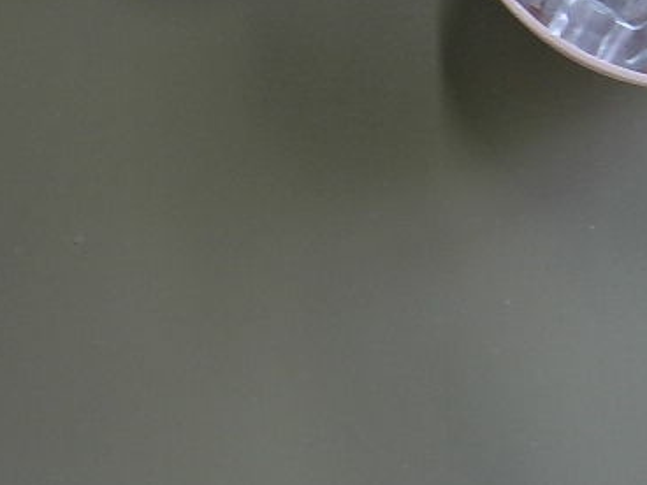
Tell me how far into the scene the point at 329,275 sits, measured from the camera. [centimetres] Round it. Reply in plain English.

Looking through the camera, the point at 329,275 is about 41 cm away.

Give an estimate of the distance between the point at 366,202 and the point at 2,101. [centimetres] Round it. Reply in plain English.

distance from the point at 366,202 to the point at 2,101 is roughly 20 cm

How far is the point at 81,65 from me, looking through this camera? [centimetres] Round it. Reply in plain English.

From where the picture was taken, the point at 81,65 is about 43 cm away.

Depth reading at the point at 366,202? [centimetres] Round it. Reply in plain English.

From where the picture was taken, the point at 366,202 is about 40 cm away.

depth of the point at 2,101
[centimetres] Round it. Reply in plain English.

The point at 2,101 lies at roughly 44 cm from the camera.

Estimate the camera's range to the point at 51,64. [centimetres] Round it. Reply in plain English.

The point at 51,64 has a depth from the camera of 44 cm.

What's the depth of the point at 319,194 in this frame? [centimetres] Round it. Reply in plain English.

From the viewpoint of this photo, the point at 319,194 is 41 cm away.

